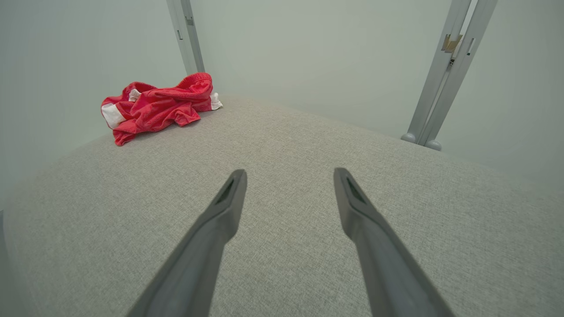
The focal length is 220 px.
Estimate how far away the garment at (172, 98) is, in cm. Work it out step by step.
True span ≈ 20.8 cm
Edges: (106, 120), (212, 86)
Span in the image = √((212 - 106)² + (120 - 86)²) = 111 px
Depth = focal length × true span / span in the image = 220 × 20.8 / 111 = 41.2 cm
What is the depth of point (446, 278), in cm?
18.5
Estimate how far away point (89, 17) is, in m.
0.665
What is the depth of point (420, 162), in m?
0.323
